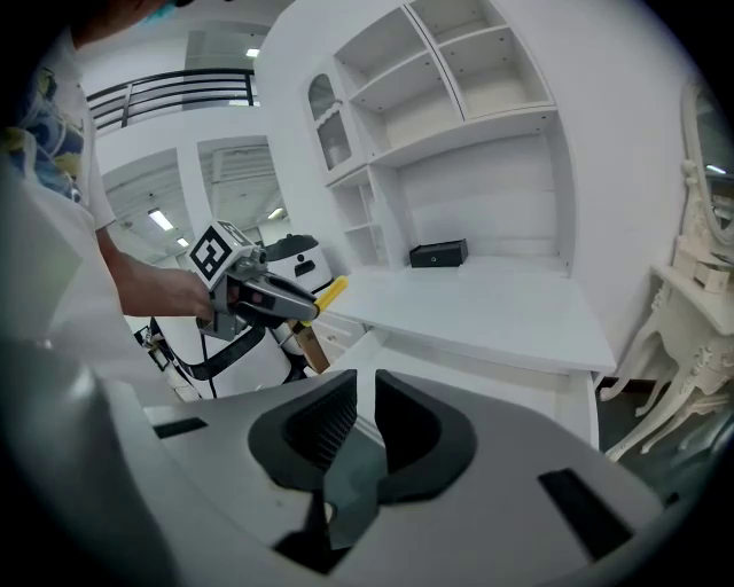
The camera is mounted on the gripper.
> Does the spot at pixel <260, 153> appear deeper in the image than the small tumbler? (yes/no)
not found
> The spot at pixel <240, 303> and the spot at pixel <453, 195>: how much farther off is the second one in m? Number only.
0.480
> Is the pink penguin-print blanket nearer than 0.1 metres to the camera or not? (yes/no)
no pink penguin-print blanket in view
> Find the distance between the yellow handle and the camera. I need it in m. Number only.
0.235
